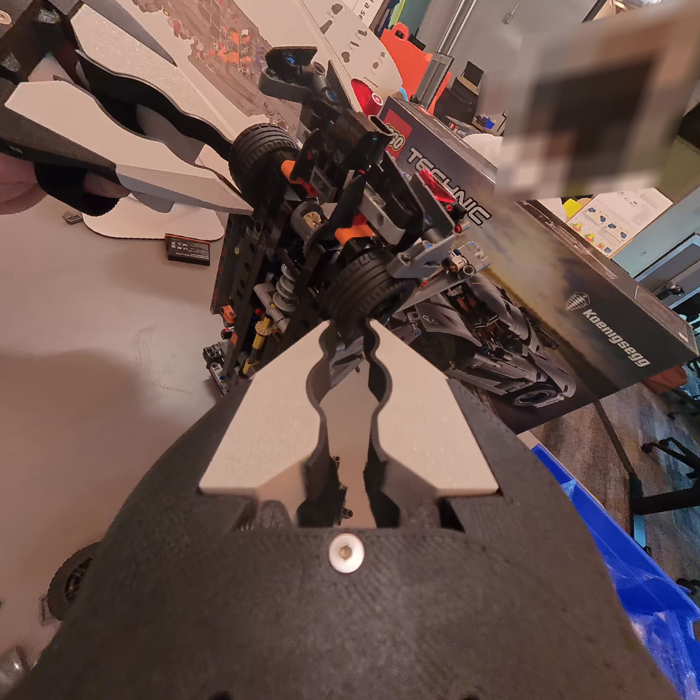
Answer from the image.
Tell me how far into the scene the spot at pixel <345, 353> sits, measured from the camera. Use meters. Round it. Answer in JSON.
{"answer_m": 0.17}
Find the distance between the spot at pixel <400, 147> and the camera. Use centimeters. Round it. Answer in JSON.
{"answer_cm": 33}
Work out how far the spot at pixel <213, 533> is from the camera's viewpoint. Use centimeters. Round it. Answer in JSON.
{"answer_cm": 6}
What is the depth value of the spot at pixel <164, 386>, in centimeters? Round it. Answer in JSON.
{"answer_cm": 30}
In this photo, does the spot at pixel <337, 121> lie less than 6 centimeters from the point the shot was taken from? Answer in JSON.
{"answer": false}
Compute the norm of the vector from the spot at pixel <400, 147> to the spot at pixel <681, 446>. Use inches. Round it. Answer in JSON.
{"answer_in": 130}
